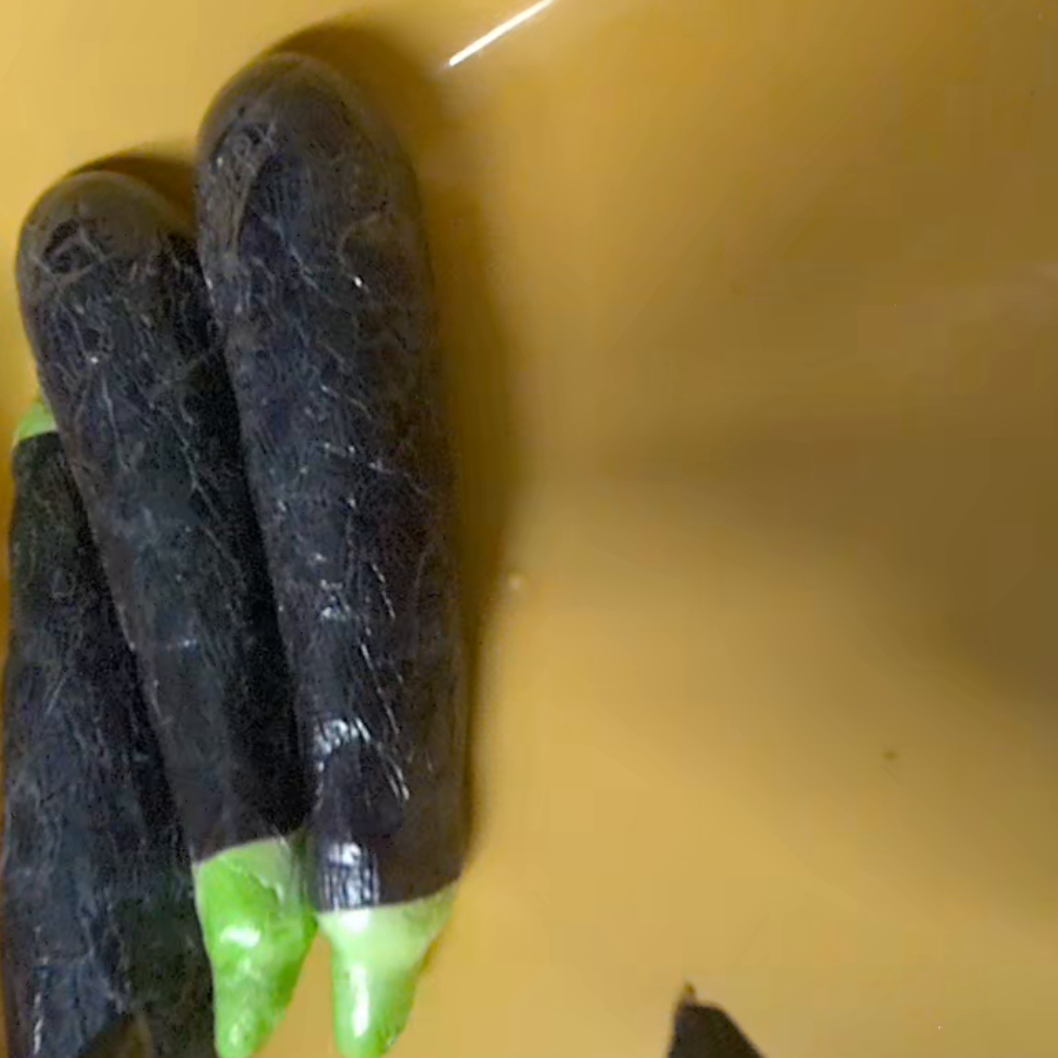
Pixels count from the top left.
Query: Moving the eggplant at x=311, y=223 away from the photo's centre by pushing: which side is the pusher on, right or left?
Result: right
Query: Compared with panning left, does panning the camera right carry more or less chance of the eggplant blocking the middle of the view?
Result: less
